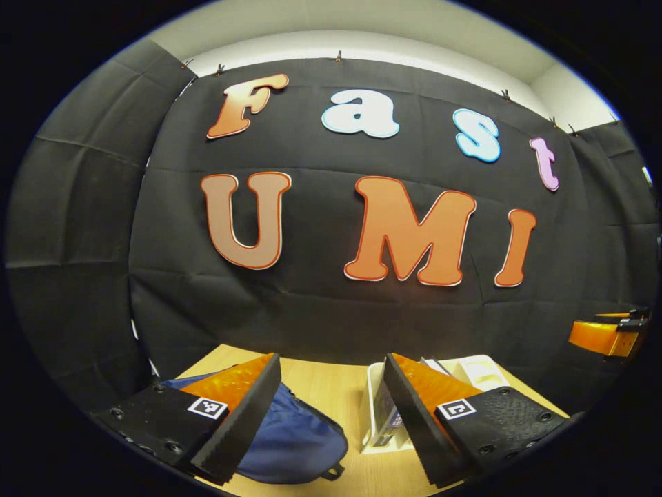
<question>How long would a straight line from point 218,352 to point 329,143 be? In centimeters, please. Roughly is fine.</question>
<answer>94 centimeters</answer>
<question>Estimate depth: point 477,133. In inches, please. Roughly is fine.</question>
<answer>21 inches</answer>
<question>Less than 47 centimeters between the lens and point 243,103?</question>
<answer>no</answer>
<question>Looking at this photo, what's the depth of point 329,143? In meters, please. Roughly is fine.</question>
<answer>0.60 meters</answer>
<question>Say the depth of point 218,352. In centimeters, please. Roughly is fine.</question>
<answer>70 centimeters</answer>
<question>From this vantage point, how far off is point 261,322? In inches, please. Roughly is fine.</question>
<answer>28 inches</answer>
